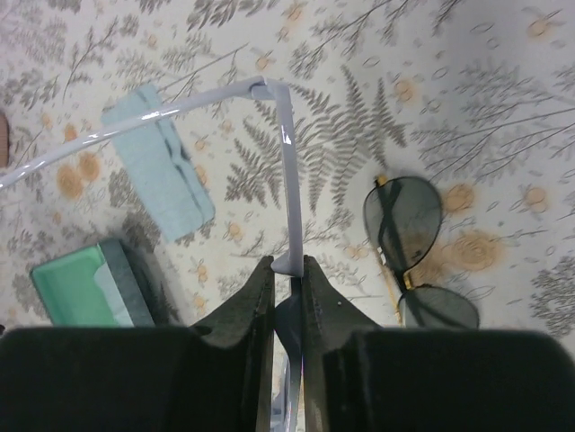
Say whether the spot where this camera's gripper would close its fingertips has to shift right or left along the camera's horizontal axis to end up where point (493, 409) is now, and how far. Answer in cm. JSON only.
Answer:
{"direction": "right", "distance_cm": 1.8}

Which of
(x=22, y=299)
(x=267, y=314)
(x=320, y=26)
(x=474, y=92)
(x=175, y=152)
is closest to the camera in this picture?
(x=267, y=314)

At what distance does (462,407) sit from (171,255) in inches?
13.92

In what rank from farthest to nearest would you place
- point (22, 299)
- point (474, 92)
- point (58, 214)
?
point (22, 299), point (58, 214), point (474, 92)

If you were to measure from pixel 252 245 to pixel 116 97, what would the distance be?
0.19 m

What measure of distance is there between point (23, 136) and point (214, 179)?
25.9 cm

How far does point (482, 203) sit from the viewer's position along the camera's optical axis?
233 millimetres

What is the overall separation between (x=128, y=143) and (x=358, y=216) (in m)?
0.23

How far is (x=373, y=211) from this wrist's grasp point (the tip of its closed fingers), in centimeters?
13.2

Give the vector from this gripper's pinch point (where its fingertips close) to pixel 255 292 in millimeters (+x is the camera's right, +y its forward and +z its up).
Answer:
(-8, -50, -1)

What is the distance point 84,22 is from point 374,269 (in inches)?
13.47

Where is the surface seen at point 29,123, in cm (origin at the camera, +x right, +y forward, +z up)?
(-29.2, 38.8, 10.7)

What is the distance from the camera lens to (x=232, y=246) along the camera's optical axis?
1.056 feet

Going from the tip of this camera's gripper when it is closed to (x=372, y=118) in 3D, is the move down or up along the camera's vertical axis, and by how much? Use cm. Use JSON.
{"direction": "up", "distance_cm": 9.0}

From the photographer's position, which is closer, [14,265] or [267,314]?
[267,314]

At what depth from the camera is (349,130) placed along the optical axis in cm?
25.5

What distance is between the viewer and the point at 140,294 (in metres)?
0.37

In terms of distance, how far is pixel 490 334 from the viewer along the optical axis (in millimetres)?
32

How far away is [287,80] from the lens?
0.26 metres

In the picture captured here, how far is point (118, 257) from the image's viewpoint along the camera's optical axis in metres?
0.36

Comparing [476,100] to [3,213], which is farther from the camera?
[3,213]

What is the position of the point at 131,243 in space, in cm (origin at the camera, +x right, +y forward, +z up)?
(-17.0, 37.3, -2.5)

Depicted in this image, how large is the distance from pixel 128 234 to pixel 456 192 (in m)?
0.32

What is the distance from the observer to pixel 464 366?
31 mm

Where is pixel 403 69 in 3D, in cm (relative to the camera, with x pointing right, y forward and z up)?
(7.4, 23.1, 9.9)

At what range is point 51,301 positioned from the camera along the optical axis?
36.0 centimetres

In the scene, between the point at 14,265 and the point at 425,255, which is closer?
the point at 425,255
